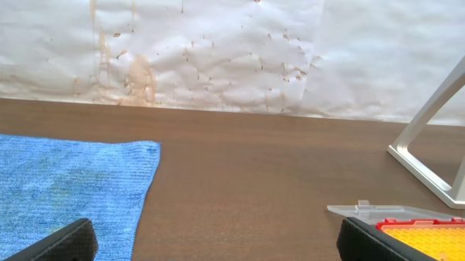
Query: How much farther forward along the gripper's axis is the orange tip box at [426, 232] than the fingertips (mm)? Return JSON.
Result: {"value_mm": 136}
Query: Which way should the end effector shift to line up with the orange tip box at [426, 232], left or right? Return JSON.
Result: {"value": "right"}
